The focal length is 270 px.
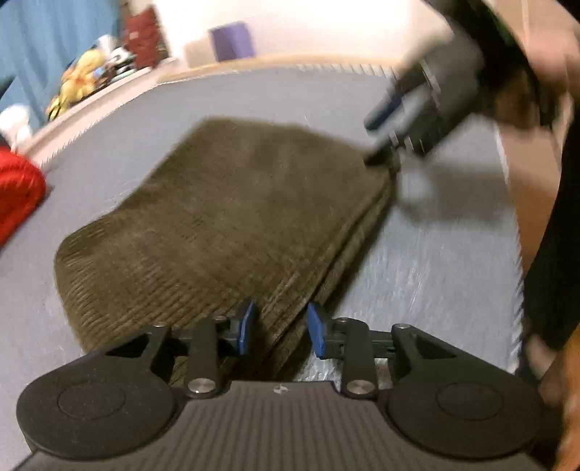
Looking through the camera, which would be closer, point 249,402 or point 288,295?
point 249,402

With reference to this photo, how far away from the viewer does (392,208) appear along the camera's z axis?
24.8 centimetres

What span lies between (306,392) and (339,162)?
251mm

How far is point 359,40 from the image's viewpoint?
3.046 ft

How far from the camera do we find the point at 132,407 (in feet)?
0.150

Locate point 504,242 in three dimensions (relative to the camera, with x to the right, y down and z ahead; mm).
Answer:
(206, -1, 190)

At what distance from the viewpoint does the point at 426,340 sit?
0.265ft

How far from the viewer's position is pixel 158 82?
47.59 inches

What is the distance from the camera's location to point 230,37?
41.61 inches

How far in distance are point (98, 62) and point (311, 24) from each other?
1200 millimetres

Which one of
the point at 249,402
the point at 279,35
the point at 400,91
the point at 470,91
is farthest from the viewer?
the point at 279,35

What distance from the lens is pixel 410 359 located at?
6.9cm

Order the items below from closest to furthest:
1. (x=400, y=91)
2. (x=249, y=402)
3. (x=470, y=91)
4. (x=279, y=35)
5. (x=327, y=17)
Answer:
(x=249, y=402) → (x=470, y=91) → (x=400, y=91) → (x=327, y=17) → (x=279, y=35)

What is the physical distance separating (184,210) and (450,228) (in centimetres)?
25.5

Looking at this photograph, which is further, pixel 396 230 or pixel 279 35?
pixel 279 35

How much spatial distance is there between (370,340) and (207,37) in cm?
175.7

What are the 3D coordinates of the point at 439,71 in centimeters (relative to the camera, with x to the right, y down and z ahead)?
(14.4, -15.9, 18.2)

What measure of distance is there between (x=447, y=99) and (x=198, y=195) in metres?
0.251

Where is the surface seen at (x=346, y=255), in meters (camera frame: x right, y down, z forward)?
(0.047, 0.009, 0.200)

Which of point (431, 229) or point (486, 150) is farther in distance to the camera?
point (486, 150)

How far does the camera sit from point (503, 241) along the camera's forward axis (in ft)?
0.623

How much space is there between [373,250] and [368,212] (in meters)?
0.034

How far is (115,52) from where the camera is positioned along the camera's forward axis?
1097mm
